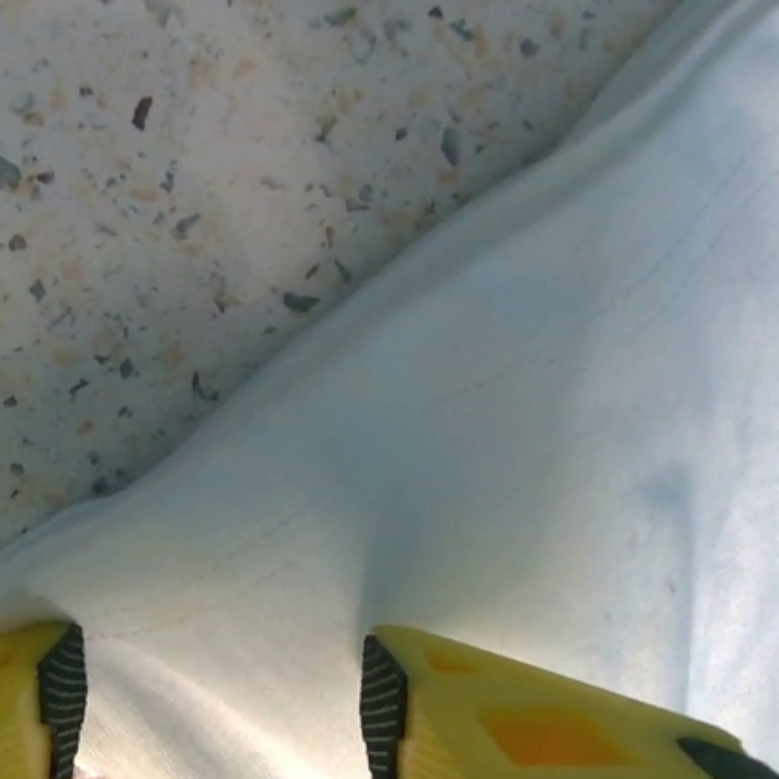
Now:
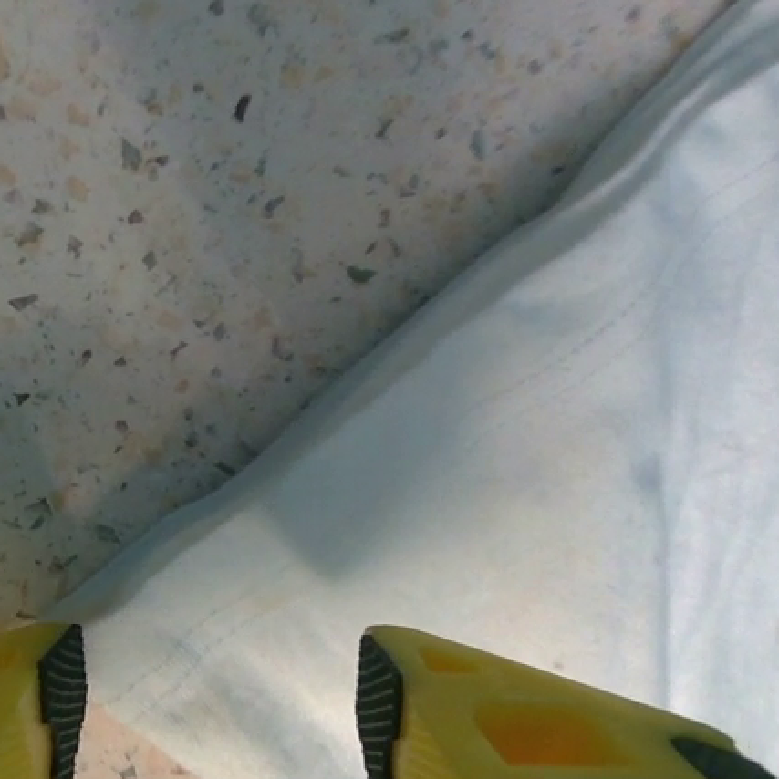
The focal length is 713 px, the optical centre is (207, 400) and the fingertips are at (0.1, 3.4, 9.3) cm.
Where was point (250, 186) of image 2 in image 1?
[157, 204]
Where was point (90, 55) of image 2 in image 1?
out of view
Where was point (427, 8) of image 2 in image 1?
out of view
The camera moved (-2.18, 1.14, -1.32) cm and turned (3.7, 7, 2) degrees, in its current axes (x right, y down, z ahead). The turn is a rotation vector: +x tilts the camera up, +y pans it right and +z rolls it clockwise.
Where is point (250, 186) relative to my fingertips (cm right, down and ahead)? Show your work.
Same point in image 1: (157, 204)
Lens distortion: small
Without the rotation = (157, 204) rotated by (-3.7, -7, -2) degrees = (64, 253)
Shift in x = 64 − 250 = -186 px
Pixels from centre = 64 − 207 = -143 px
Depth = (focal length × move right − pixels from centre × move ahead) / shift = (713 × (-2.18) − (-143) × (-1.32)) / (-186) = (-1554.34 − 188.76) / (-186) = -1743.1 / (-186) = 9.4 cm
Right of the camera = (x − centre x) × depth / focal length = (250 − 207) × 9.4 / 713 = 0.6 cm
Down from the camera = (y − centre y) × depth / focal length = (186 − 400) × 9.4 / 713 = -2.8 cm
Offset = (right, down, depth) − fingertips = (0.6, -2.8, 9.4) − (0.1, 3.4, 9.3) = (0.5, -6.2, 0.1) cm
Would closing now pinch that exact spot? no
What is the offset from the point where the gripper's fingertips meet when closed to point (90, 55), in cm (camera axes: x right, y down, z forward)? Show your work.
Same point in image 1: out of view, so can't triangulate
Estimated depth ≈ 8.2 cm
Right of the camera = (x − centre x) × depth / focal length = (90 − 207) × 8.2 / 713 = -1.3 cm
Down from the camera = (y − centre y) × depth / focal length = (55 − 400) × 8.2 / 713 = -4.0 cm
Offset = (right, down, depth) − fingertips = (-1.3, -4.0, 8.2) − (0.1, 3.4, 9.3) = (-1.4, -7.4, -1.1) cm
Would closing now pinch that exact spot? no
